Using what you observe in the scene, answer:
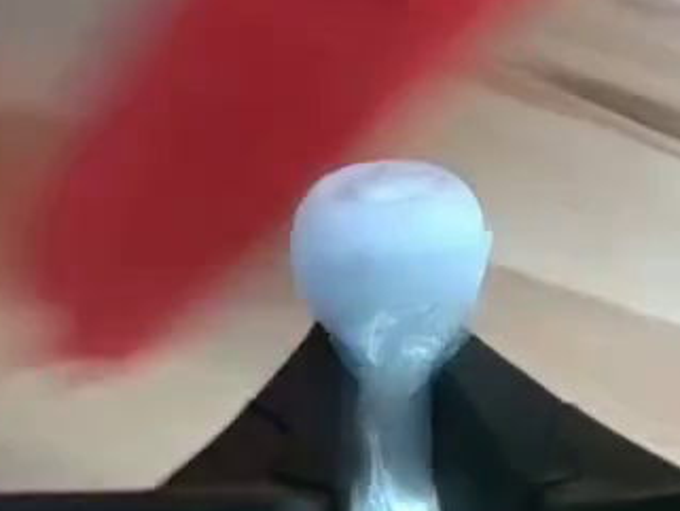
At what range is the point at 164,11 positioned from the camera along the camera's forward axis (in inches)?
5.38

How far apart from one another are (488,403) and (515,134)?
0.295ft

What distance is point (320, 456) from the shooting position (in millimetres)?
63

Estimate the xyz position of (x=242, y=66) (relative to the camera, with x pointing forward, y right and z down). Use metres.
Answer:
(0.139, -0.020, -0.038)

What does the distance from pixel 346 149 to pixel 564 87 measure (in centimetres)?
4.9

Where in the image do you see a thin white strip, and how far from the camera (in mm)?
(395, 414), 95 mm

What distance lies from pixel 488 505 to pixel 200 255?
101mm

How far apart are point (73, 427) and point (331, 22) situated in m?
0.128

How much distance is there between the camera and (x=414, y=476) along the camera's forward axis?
9.9 centimetres

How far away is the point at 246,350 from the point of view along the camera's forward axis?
17.4 cm

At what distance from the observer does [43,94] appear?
14.9 cm

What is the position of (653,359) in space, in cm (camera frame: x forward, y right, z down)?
(17.3, 7.9, 2.6)

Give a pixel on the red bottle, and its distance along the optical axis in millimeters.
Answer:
(299,92), 140 millimeters

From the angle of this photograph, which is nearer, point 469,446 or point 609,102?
point 469,446

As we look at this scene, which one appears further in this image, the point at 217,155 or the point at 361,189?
the point at 217,155

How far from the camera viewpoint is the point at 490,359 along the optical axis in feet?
0.288

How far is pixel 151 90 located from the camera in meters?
0.142

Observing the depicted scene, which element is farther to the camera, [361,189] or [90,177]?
[90,177]

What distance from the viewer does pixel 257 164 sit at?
0.146 m
